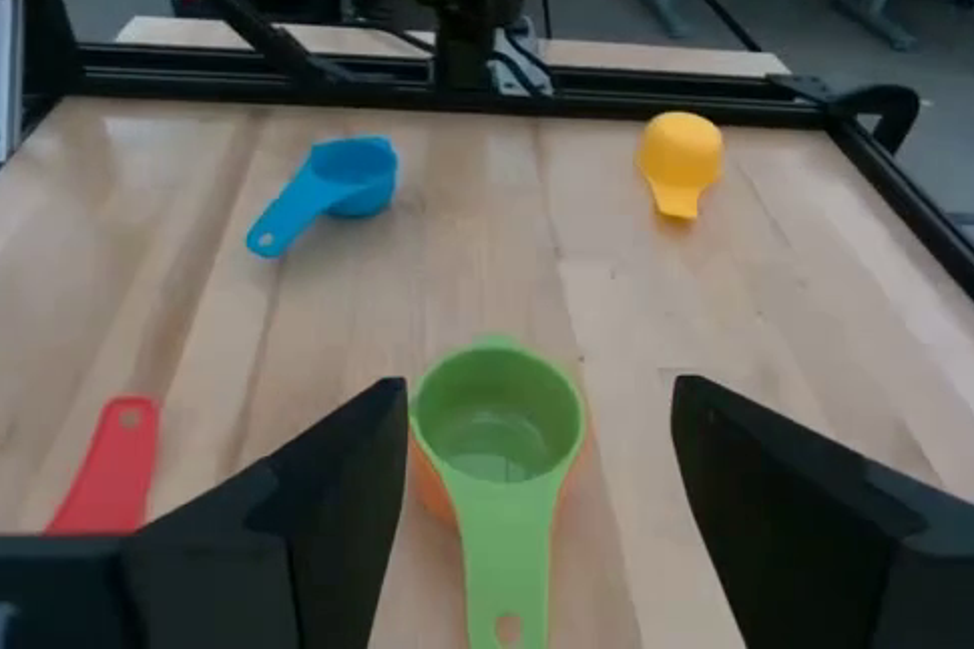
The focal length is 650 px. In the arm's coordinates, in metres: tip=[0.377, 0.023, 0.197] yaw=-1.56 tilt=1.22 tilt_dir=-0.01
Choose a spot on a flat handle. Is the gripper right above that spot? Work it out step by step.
Flat handle: pixel (493, 559)
Going straight down, the gripper lands: below the picture
Error right in the picture ≈ 0.005 m
Error up in the picture ≈ 0.049 m
Picture right, in the arm's axes = (cos(yaw), sin(yaw)) = (cos(-1.56), sin(-1.56)) = (0.011, -1.000)
Picture up, in the arm's axes = (-sin(yaw), cos(yaw)) = (1.000, 0.011)
Move = error right · picture right + error up · picture up = 0.005 · (0.011, -1.000) + 0.049 · (1.000, 0.011) = (0.049, -0.004) m
Target = tip + move = (0.377, 0.023) + (0.049, -0.004) = (0.426, 0.019) m
Length of the move = √(0.049² + (-0.004)²) = 0.049 m
Lined up (within 0.02 m)? 0.049 ≥ 0.02, so no
